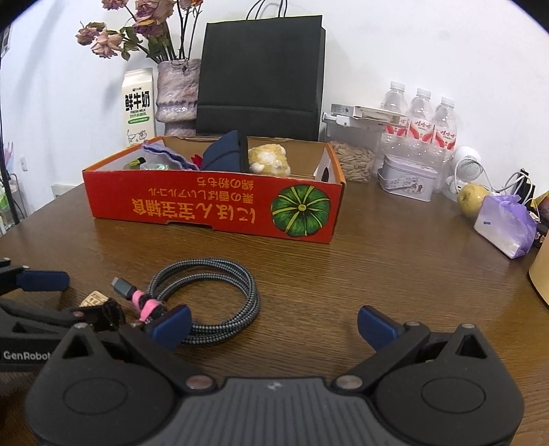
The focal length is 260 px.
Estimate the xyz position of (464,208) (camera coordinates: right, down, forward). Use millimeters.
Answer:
(356, -73, 381)

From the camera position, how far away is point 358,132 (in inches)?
16.50

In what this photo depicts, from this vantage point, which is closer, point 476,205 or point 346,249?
point 346,249

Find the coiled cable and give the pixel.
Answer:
[220,292]

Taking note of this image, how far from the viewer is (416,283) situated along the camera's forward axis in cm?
22.9

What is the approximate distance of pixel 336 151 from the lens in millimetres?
448

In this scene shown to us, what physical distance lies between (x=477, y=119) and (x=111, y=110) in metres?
1.062

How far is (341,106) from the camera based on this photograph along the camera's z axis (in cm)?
42.6

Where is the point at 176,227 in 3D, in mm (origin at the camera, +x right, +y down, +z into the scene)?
(-116, -23, 284)

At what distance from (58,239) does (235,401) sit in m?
0.350

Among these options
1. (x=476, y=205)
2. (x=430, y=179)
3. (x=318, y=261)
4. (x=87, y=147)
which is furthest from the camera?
(x=87, y=147)

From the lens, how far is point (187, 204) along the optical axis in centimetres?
26.5

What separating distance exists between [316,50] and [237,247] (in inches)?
14.85

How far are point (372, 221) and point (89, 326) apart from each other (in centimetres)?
34.0

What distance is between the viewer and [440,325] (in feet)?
0.598

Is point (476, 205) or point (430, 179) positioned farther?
point (430, 179)

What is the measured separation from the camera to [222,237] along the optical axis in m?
0.273

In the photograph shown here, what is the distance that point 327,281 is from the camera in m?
0.227
